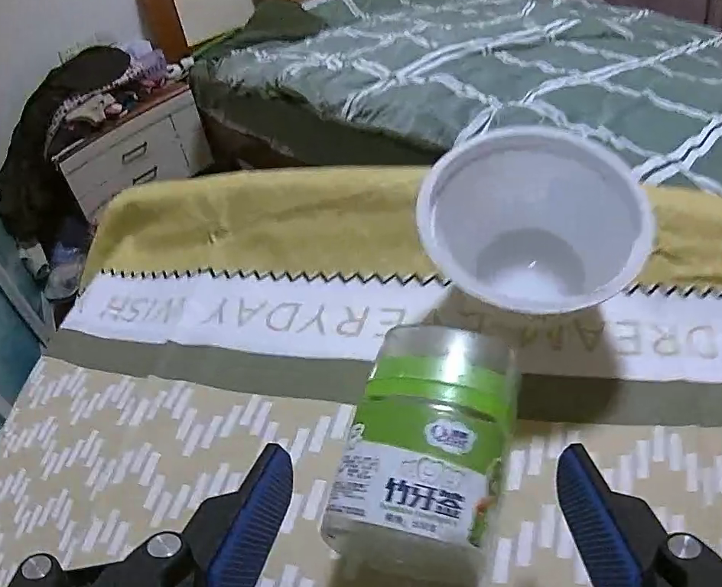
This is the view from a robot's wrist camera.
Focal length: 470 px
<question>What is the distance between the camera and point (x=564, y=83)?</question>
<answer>839 mm</answer>
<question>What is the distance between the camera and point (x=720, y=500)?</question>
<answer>124 mm</answer>
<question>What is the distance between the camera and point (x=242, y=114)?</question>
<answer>1399 mm</answer>
